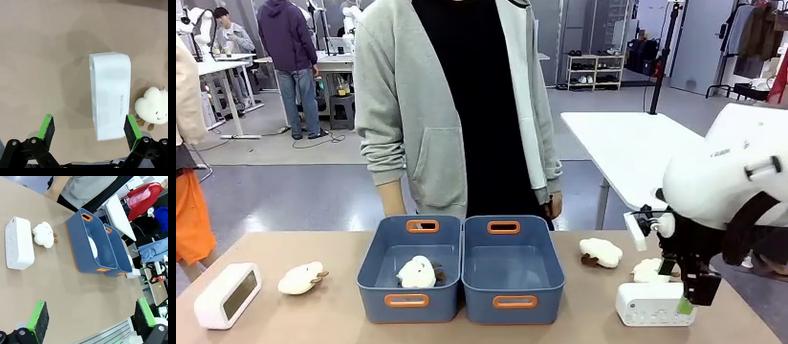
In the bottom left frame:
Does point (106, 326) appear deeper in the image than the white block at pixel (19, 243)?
yes
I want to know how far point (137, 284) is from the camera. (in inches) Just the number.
45.4
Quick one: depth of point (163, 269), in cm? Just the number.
87.9
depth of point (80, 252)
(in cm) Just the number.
62.2
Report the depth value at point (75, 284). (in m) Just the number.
0.589
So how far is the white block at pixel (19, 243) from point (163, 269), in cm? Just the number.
82.4
